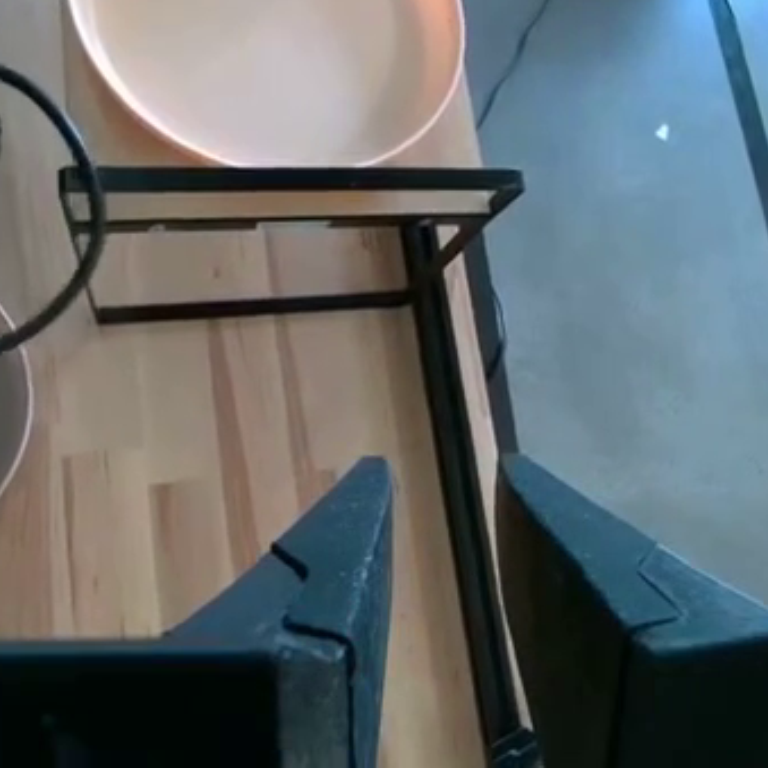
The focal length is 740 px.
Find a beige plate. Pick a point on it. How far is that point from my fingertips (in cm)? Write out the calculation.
Where the fingertips would meet: at (450, 487), depth ≈ 10.9 cm
Beige plate: at (277, 55), depth ≈ 35.8 cm
Forward = object depth - fingertip depth = 35.8 - 10.9 = 24.9 cm
Right of the fingertips ≈ -6.0 cm
Down from the fingertips ≈ -16.8 cm
Distance = √(forward² + right² + down²) = √(24.9² + (-6.0)² + (-16.8)²) = 30.6 cm
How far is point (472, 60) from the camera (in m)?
1.61
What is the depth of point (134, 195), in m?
0.29
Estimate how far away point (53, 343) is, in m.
0.44
